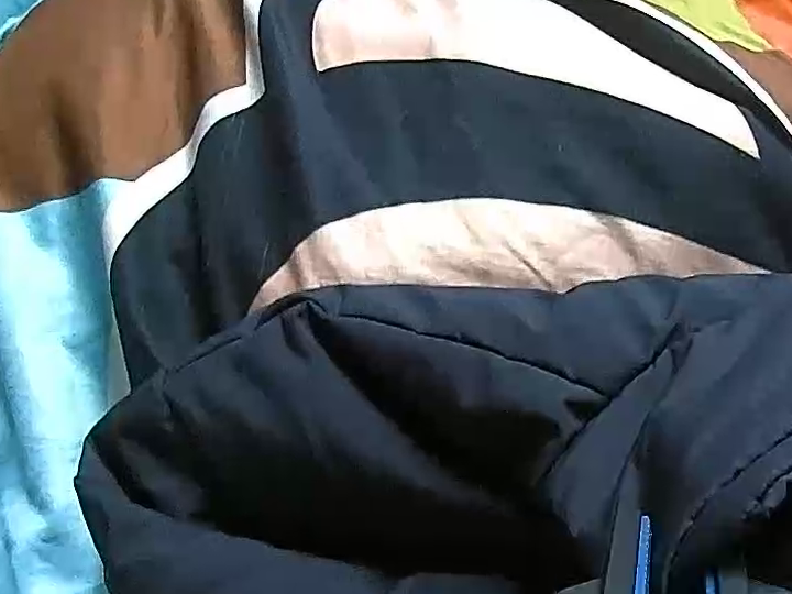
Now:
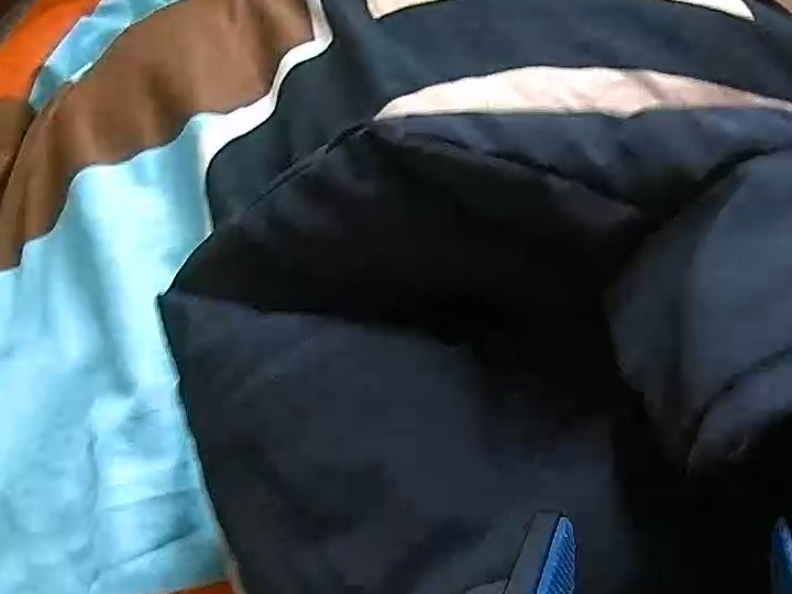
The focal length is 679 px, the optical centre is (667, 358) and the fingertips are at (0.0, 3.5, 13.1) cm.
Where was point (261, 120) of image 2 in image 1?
[173, 185]
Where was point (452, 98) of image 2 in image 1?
[393, 233]
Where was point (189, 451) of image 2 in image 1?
[105, 586]
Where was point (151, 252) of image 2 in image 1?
[54, 335]
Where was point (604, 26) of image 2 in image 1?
[580, 145]
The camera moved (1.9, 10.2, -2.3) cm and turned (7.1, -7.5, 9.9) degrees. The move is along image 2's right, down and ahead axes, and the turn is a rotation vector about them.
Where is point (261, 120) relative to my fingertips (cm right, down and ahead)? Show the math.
Same point in image 1: (173, 185)
Lens distortion: too large to triangulate
Depth ≈ 25.1 cm
Right of the camera ≈ -18.2 cm
Down from the camera ≈ -10.7 cm
From the fingertips = (right, down, depth) − fingertips = (-18.2, -10.7, 25.1) − (0.0, 3.5, 13.1) = (-18.2, -14.2, 12.0) cm
Is that point where the fingertips would close? no
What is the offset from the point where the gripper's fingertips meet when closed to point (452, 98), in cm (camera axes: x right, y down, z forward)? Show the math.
Same point in image 1: (393, 233)
Lens distortion: too large to triangulate
Depth ≈ 24.6 cm
Right of the camera ≈ -8.5 cm
Down from the camera ≈ -10.3 cm
From the fingertips = (right, down, depth) − fingertips = (-8.5, -10.3, 24.6) − (0.0, 3.5, 13.1) = (-8.5, -13.8, 11.5) cm
Is that point where the fingertips would close? no
